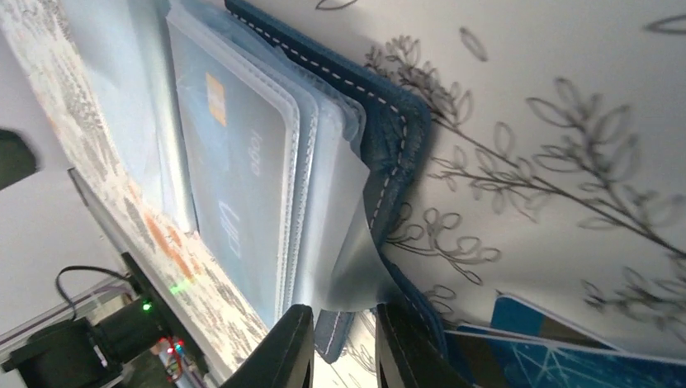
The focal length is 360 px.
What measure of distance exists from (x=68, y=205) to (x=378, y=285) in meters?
0.717

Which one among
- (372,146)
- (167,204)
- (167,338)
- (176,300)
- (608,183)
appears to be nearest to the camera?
(608,183)

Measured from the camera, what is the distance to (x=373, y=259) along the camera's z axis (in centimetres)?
8.2

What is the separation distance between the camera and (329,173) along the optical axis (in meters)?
0.067

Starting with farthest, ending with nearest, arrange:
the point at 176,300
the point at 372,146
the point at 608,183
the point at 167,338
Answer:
the point at 167,338 → the point at 176,300 → the point at 372,146 → the point at 608,183

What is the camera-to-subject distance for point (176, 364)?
440mm

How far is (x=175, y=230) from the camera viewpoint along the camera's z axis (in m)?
0.239

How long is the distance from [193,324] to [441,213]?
1.244ft

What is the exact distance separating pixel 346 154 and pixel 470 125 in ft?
0.070

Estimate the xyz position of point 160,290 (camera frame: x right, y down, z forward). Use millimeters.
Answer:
(-219, 115, 422)

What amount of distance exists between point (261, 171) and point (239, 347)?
22.1 cm

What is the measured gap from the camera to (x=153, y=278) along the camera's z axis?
428 millimetres

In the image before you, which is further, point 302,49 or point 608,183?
point 302,49

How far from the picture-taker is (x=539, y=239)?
0.058m

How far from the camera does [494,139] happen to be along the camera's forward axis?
2.19 inches

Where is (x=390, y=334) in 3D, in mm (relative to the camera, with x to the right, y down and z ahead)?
(10, 30, 76)

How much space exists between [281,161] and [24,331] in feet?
2.855

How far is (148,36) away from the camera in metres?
0.098

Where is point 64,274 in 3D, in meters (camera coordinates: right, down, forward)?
(-0.532, 0.154, 0.669)

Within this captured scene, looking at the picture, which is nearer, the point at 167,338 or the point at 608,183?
the point at 608,183

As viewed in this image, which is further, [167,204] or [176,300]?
[176,300]

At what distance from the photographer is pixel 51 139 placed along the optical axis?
21.31 inches

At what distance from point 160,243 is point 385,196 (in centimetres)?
28.5
